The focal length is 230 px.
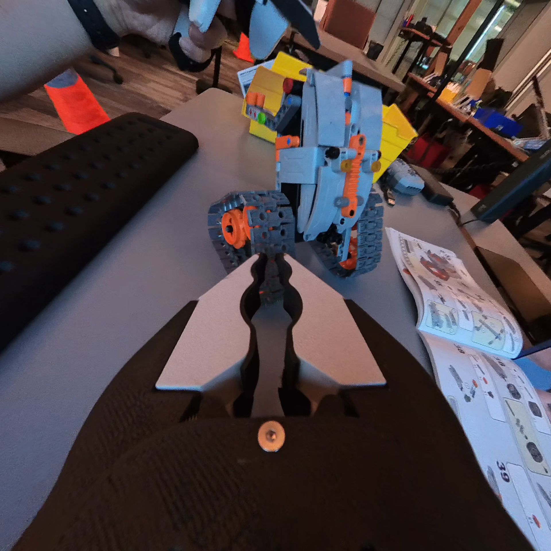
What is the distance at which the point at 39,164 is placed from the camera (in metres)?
0.20

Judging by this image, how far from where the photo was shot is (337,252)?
217mm

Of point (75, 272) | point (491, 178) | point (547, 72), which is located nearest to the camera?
point (75, 272)

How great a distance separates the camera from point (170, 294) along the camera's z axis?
190mm

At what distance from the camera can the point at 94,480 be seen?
0.05 m

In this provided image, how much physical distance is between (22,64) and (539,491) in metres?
0.58

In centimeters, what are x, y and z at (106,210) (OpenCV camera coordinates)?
(-14.5, -5.6, 19.8)

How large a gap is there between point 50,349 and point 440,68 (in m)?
5.08

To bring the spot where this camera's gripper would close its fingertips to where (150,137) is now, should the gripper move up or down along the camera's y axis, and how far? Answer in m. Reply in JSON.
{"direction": "up", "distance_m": 0.157}

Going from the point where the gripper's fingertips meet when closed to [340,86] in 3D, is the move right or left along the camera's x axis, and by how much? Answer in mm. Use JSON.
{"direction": "right", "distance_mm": 44}

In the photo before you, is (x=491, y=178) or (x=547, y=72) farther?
(x=547, y=72)

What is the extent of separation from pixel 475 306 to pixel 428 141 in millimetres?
3858

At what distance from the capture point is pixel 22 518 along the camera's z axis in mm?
103

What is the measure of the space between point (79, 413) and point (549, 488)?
344 millimetres

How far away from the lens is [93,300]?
169 millimetres

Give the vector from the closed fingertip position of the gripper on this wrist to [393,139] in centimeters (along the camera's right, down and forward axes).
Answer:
(20.3, -22.0, 24.3)

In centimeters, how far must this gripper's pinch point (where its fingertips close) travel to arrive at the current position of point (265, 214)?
3.2

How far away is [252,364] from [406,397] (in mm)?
44

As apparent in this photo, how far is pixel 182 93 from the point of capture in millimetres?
2241

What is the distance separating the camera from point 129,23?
0.23m

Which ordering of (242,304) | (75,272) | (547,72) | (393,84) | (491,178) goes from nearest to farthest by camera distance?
(242,304) < (75,272) < (393,84) < (491,178) < (547,72)

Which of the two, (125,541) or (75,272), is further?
(75,272)

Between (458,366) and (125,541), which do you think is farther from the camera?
(458,366)

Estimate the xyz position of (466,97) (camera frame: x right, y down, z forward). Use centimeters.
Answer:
(214.0, -199.9, 259.1)

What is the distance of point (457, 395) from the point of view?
207 mm

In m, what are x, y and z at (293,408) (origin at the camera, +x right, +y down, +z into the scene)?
(0.013, 0.095, 0.164)

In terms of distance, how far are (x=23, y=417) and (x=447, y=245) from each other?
1.726ft
